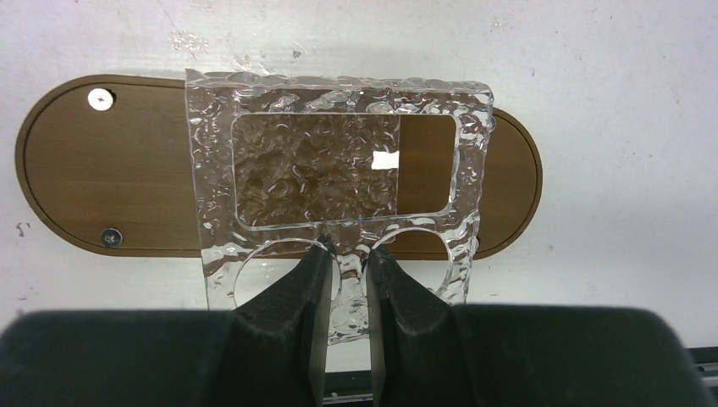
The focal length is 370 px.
the spot at pixel (216, 180)/the spot at pixel (82, 231) farther from lens - the spot at pixel (82, 231)
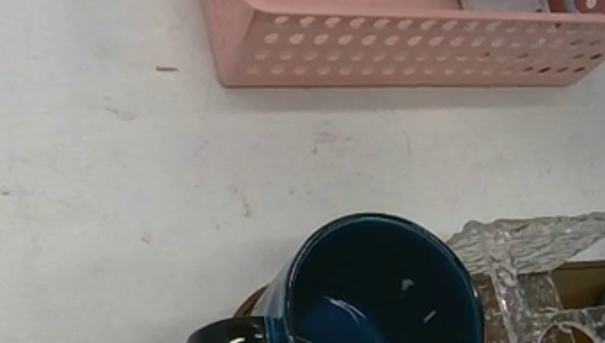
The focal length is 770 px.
the spot at pixel (485, 148)/the spot at pixel (313, 310) farther from lens - the spot at pixel (485, 148)
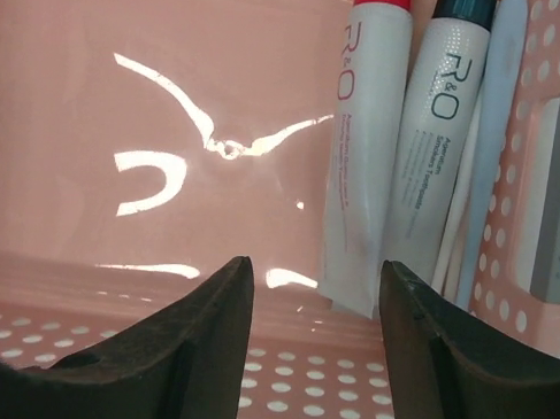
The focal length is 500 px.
the spot at pixel (271, 270)/the spot at pixel (357, 173) farther from lens - the spot at pixel (271, 270)
